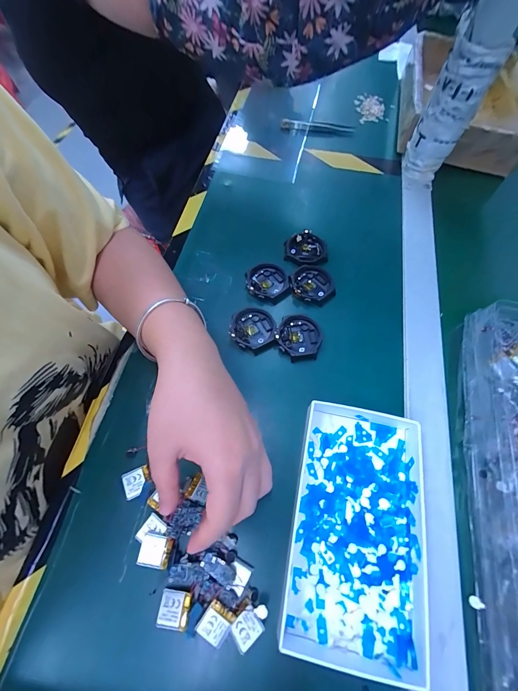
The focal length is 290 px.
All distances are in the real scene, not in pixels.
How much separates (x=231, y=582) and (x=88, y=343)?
8.97 inches

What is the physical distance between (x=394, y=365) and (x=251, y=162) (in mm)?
474

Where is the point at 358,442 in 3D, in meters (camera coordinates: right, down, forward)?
(0.094, 0.092, 0.278)

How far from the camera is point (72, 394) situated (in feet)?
0.854

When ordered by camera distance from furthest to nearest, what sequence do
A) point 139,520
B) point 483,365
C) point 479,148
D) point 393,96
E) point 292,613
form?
1. point 393,96
2. point 479,148
3. point 483,365
4. point 139,520
5. point 292,613

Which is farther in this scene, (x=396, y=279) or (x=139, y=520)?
(x=396, y=279)

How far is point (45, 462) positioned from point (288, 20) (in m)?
0.472

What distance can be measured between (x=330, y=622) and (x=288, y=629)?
31mm

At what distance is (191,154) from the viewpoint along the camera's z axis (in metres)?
0.635

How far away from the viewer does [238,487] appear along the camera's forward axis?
18.7 cm

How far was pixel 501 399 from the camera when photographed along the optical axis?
0.264 metres

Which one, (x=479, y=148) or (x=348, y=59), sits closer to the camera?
(x=348, y=59)

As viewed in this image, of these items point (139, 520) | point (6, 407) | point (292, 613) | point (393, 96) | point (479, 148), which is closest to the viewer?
point (6, 407)

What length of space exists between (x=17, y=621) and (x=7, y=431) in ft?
0.470

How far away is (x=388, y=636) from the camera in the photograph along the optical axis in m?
0.211

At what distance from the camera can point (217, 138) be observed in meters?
0.478

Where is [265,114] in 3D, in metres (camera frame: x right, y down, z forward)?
(0.012, -0.420, 0.533)

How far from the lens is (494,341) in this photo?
0.282m

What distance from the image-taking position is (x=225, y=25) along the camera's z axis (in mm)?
303

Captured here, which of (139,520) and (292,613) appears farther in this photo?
(139,520)

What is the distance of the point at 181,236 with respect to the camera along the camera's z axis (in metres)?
0.392

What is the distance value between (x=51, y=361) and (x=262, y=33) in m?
0.381

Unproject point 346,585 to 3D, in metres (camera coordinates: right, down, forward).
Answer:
(0.067, 0.185, 0.225)
